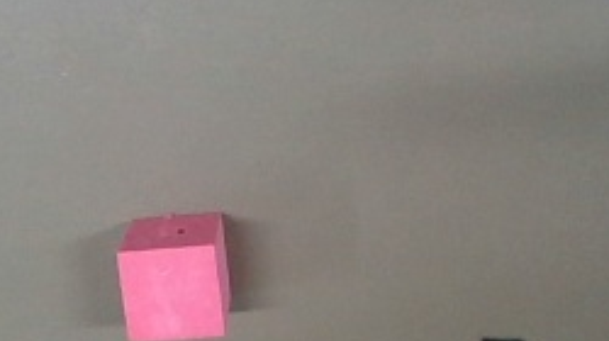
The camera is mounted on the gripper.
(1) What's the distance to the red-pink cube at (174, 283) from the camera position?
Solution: 575 mm.
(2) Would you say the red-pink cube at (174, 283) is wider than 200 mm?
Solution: No.
